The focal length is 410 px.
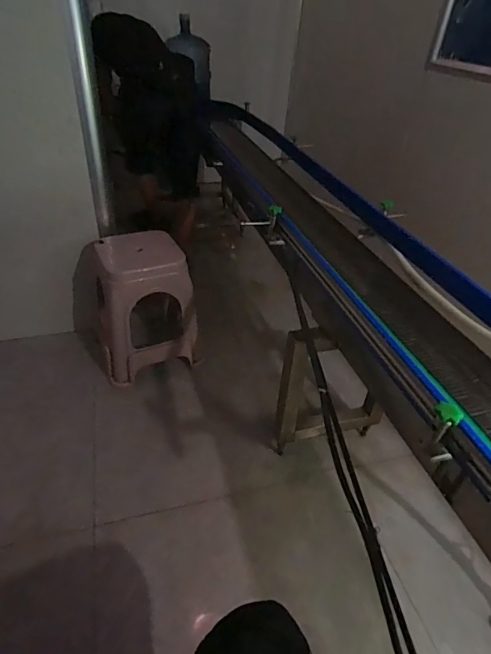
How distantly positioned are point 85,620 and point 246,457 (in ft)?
2.000

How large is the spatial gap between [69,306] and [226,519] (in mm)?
1097

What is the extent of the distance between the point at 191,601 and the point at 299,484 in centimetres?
44.5

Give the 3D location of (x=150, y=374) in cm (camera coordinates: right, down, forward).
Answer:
(-35.3, 17.6, 151.7)

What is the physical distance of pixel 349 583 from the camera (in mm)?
1091

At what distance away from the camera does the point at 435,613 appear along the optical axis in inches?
43.14

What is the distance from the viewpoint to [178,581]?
1054 mm

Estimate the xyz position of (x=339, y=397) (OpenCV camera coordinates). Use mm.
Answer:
(337, 253, 1487)

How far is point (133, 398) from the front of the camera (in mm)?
1483

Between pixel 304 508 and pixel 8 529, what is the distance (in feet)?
2.629

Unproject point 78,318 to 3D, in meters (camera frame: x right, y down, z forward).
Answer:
(-0.725, -0.040, 1.766)

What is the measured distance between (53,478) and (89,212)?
1012 millimetres

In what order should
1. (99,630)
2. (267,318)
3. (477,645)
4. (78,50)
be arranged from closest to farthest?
1. (99,630)
2. (477,645)
3. (78,50)
4. (267,318)

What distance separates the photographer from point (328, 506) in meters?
1.230

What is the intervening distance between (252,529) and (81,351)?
2.799 feet

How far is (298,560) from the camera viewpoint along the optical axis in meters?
1.115

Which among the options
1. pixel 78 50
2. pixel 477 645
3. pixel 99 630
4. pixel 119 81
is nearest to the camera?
pixel 99 630

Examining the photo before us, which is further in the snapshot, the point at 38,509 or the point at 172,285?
the point at 172,285

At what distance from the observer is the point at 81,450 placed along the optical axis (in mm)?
1339

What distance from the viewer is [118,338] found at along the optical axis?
58.13 inches

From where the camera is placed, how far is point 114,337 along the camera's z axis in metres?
1.488

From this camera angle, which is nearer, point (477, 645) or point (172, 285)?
point (477, 645)

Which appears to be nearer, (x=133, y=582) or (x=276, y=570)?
(x=133, y=582)
